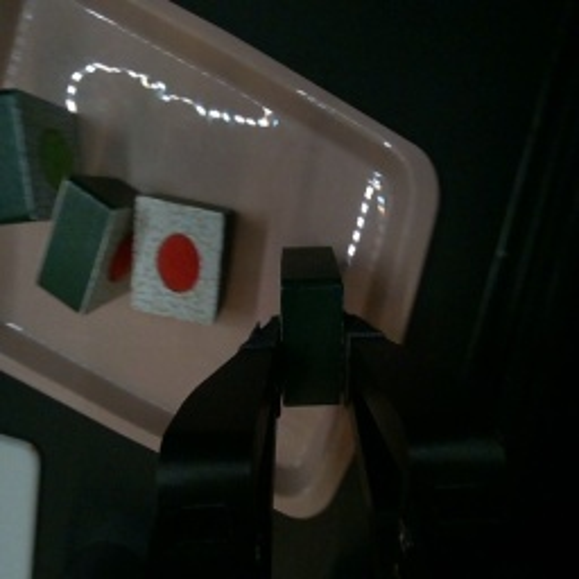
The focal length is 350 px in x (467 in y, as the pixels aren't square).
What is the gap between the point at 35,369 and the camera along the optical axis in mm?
201

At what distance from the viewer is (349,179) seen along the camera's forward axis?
0.569 feet

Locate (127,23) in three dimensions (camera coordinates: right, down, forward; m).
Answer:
(-0.083, -0.101, 0.177)

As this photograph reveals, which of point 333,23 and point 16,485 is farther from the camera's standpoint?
point 16,485

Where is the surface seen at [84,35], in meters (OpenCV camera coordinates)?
(-0.106, -0.098, 0.180)

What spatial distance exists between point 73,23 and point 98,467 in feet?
0.608

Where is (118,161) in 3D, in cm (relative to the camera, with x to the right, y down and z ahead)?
(-9.2, -5.1, 18.7)

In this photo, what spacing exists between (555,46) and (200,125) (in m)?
0.170

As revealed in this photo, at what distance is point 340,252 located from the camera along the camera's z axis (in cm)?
18.0

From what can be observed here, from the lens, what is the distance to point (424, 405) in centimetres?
7.8

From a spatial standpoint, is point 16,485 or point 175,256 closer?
point 175,256

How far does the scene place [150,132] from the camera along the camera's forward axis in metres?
0.183

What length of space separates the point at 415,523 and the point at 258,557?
34 millimetres

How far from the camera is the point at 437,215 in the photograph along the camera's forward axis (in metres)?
0.174

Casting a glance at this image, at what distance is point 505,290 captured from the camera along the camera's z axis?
0.174 meters

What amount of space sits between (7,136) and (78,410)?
4.35 inches

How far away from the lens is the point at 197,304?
173 mm

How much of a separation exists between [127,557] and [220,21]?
0.769ft

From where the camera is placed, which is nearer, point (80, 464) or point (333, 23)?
point (333, 23)

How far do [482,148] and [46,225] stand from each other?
231 millimetres

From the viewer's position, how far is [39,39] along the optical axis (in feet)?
0.606
